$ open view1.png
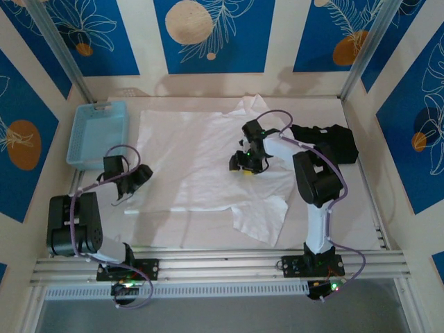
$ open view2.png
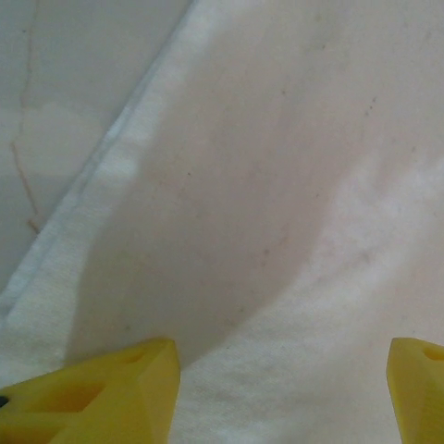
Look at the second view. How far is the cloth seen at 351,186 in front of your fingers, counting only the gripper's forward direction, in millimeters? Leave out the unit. 52
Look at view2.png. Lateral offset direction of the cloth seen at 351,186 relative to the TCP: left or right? right
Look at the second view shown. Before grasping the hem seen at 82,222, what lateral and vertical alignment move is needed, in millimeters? 47 left, then 35 up
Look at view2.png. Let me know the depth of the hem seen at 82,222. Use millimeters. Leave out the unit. 84
